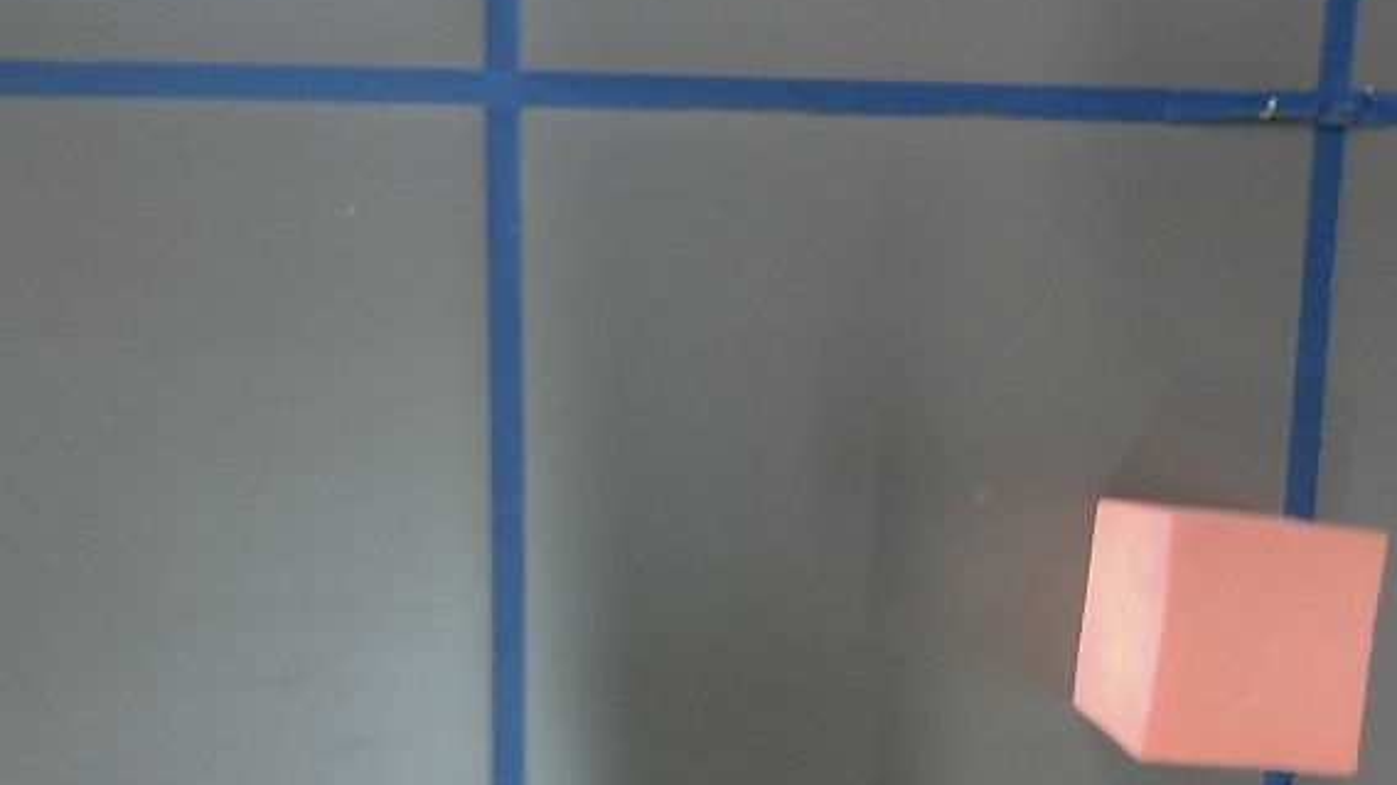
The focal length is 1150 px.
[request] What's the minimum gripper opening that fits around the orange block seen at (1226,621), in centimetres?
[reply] 7.8cm
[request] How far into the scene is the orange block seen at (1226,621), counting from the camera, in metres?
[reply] 0.288m
